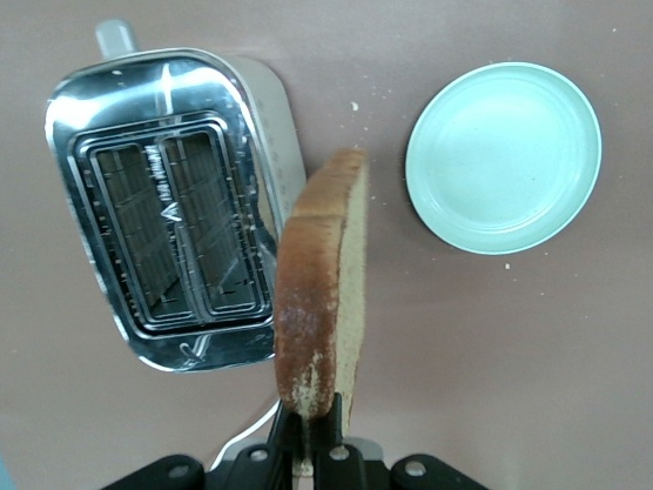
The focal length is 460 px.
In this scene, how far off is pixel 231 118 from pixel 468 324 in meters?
0.390

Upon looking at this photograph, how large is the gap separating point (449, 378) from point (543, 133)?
321 mm

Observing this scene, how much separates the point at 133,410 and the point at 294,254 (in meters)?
0.615

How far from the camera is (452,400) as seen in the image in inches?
23.52

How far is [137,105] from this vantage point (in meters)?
0.308

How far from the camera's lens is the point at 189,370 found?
1.263 feet

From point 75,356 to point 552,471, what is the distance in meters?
0.677

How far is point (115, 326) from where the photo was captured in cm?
58.9

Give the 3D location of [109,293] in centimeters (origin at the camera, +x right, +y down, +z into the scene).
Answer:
(-16.9, 3.8, 35.9)

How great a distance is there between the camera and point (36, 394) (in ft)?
2.080

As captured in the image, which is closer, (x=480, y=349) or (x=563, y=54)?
(x=563, y=54)

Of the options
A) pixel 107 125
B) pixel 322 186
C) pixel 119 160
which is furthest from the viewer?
pixel 119 160

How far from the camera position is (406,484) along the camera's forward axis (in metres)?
0.103

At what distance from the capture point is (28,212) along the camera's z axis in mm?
540

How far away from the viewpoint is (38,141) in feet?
1.675

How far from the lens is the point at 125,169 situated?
34.6 cm

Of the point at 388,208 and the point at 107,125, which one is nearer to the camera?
the point at 107,125

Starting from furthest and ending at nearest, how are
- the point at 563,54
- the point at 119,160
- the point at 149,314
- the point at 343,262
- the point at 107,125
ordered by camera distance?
1. the point at 563,54
2. the point at 149,314
3. the point at 119,160
4. the point at 107,125
5. the point at 343,262

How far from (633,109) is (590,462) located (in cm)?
47.6

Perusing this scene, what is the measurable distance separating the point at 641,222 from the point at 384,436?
0.419 meters

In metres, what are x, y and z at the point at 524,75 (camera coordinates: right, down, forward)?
(0.194, -0.166, 0.438)

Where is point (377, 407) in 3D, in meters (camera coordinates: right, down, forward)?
(0.069, 0.218, 0.608)
